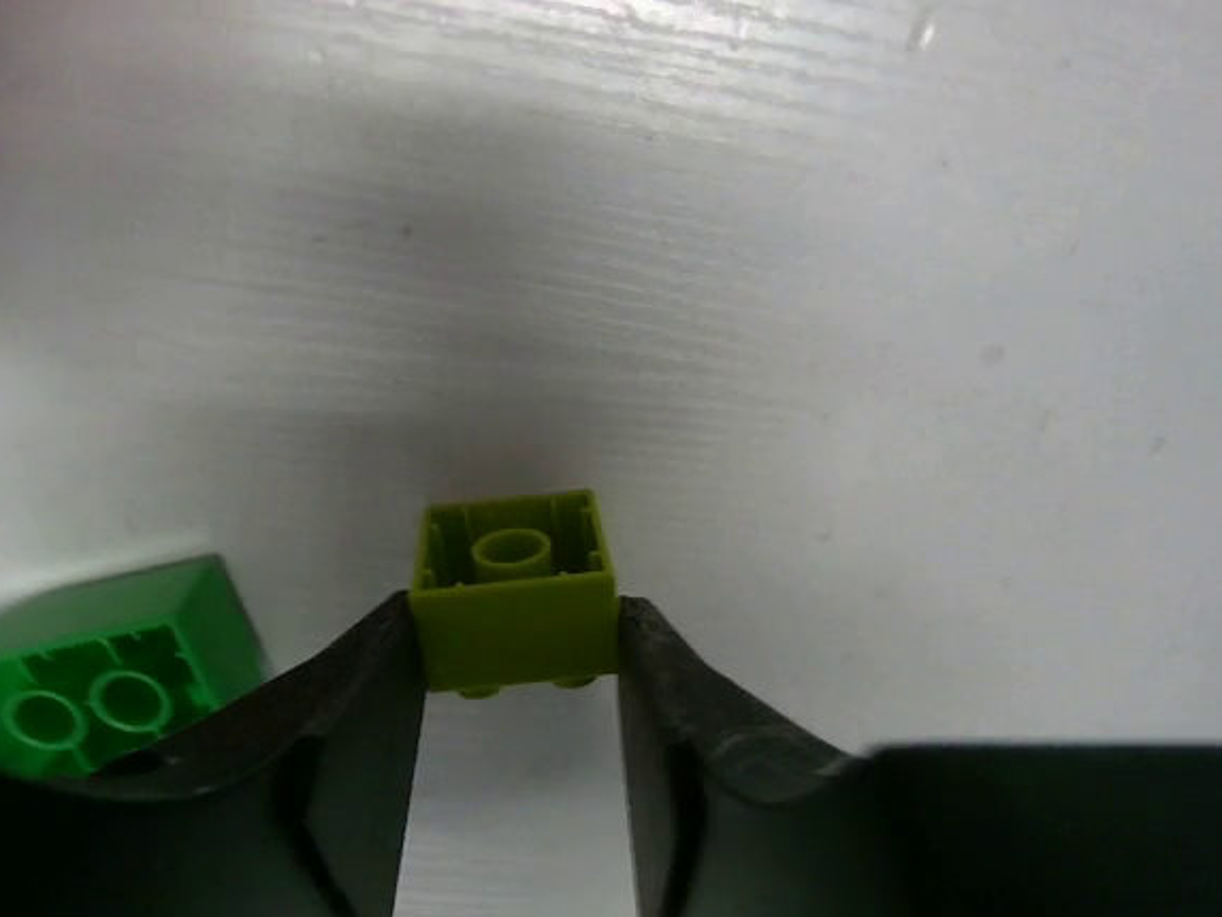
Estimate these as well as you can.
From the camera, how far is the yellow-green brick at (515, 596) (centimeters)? around 13.0 centimeters
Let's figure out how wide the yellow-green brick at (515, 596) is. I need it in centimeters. around 3.2 centimeters
